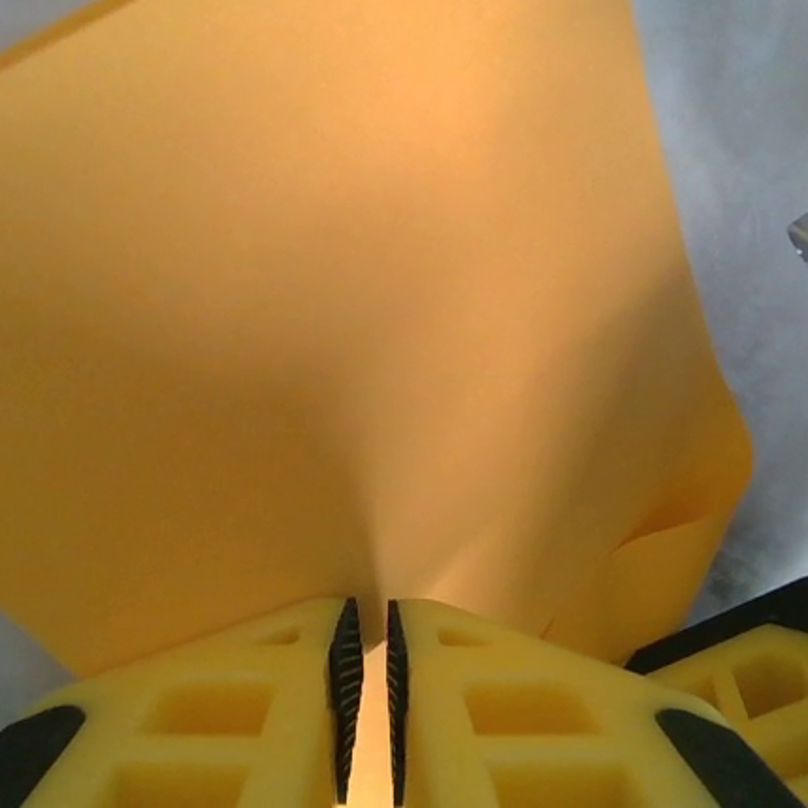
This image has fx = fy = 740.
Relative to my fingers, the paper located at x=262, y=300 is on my left.
